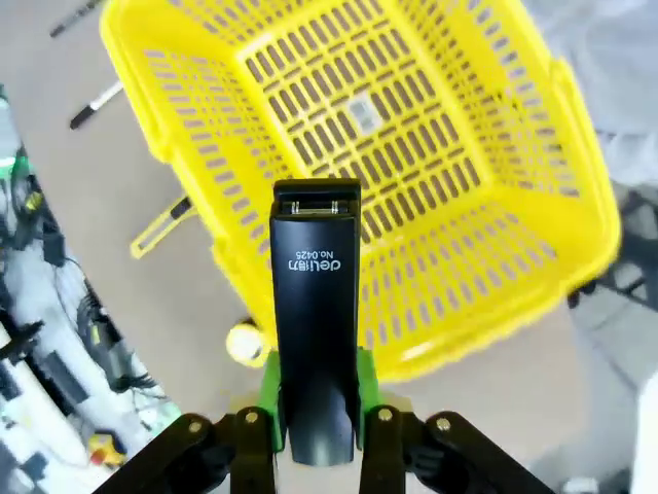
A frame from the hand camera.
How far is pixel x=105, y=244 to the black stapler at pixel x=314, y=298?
47.6 cm or so.
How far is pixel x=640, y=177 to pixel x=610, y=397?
172.7 cm or so.
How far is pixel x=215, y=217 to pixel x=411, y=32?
28.5 cm or so.
